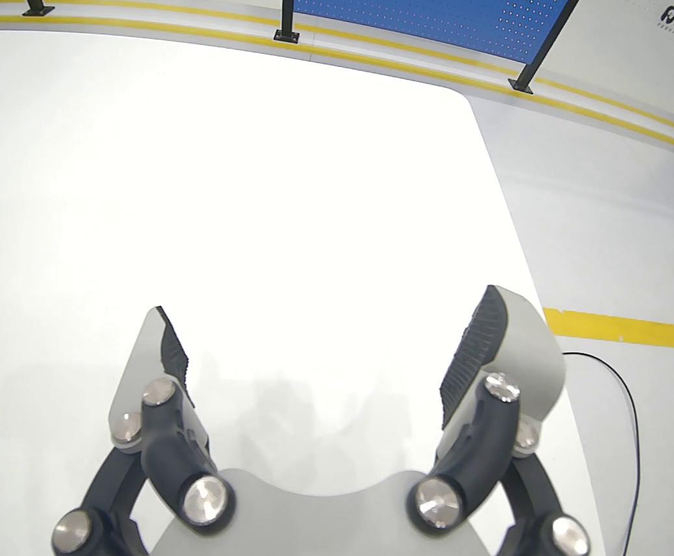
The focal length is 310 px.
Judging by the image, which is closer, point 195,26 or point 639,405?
point 639,405

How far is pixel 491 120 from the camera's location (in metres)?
1.69

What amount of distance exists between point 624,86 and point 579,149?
767 mm

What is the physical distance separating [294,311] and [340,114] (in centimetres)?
25.2

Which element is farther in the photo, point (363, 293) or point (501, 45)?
point (501, 45)

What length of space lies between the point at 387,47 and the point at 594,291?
4.895 ft

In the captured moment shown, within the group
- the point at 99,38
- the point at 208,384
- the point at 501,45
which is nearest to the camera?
the point at 208,384

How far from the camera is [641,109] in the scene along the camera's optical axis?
6.600ft

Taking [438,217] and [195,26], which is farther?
[195,26]

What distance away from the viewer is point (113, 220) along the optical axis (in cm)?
23.3

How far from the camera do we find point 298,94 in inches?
14.21

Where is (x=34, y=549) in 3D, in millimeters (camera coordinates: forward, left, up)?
(131, 139, -125)

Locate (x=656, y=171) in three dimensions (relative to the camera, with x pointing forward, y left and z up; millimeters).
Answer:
(1737, -1910, 631)

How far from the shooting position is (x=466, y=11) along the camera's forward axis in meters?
1.47

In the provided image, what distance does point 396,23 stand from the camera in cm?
146.4

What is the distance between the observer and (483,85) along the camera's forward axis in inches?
72.12

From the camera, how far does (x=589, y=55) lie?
1768 mm

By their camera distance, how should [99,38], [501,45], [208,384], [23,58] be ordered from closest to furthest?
[208,384] < [23,58] < [99,38] < [501,45]

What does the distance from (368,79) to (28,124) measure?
0.38 m

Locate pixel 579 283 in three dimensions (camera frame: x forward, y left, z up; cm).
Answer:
(116.3, -91.5, -2.7)

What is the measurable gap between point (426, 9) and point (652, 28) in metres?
1.42

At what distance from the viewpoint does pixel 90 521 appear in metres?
0.06

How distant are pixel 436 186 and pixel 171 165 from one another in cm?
24.8
